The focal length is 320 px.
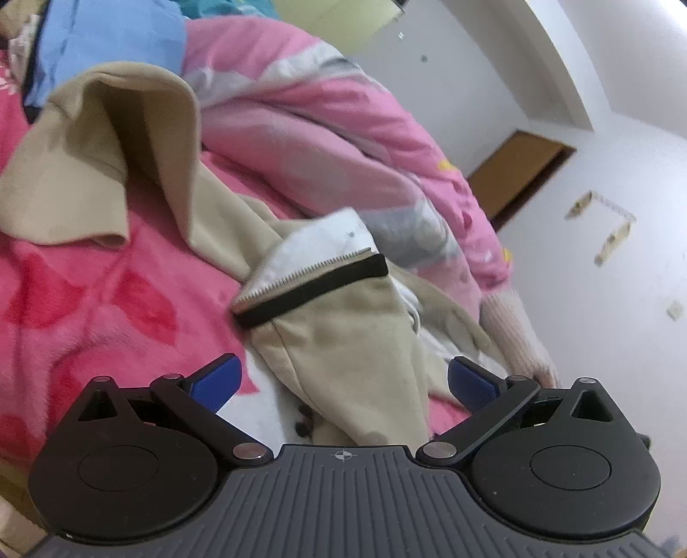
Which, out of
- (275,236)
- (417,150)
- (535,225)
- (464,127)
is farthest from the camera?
(464,127)

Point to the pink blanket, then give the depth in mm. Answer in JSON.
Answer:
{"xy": [107, 300], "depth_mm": 129}

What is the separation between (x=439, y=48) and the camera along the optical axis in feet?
6.701

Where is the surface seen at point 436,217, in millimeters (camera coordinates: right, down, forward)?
(180, -128, 588)

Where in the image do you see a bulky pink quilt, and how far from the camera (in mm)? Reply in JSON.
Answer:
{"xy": [326, 142], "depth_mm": 445}

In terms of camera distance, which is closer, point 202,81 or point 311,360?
point 311,360

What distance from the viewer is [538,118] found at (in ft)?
7.957

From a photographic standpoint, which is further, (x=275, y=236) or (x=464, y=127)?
(x=464, y=127)

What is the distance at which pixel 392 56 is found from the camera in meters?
2.076

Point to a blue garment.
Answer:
[102, 38]

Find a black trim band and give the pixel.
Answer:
(313, 292)

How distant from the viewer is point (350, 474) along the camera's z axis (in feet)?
0.174

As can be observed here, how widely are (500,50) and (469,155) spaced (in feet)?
3.641

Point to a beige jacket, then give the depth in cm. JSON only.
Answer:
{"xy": [343, 338], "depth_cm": 19.8}

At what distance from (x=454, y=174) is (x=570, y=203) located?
1815mm

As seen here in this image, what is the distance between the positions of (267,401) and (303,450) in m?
0.124

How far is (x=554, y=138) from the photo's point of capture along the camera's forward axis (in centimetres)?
215.7

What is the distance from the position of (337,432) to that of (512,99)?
324.7cm

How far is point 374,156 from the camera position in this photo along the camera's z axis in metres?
0.514

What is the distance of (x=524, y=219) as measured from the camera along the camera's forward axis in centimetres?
208.3

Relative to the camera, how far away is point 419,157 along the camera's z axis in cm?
54.8

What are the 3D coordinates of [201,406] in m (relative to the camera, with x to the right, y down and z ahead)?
(-0.039, 0.034, 0.076)
